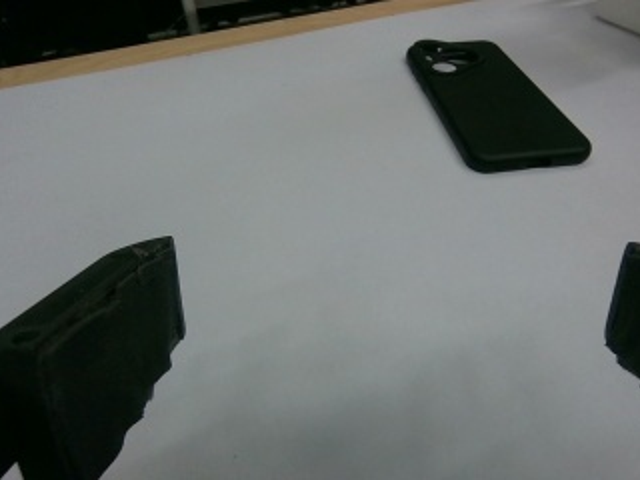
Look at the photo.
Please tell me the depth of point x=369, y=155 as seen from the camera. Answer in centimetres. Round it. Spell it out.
twenty-six centimetres
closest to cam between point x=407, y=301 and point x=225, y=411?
point x=225, y=411
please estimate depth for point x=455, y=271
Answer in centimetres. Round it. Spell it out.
twenty centimetres
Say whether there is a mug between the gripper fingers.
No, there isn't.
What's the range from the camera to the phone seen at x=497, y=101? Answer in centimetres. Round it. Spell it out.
twenty-eight centimetres
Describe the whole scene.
A dark phone case, or a phone in a case, lies on a white surface with a light wood-coloured strip along its far edge. Two dark gripper fingers with worn, jagged edges reach in from the left and right sides. A pale object is partly visible in the top right corner, and the area beyond the far edge is dark.
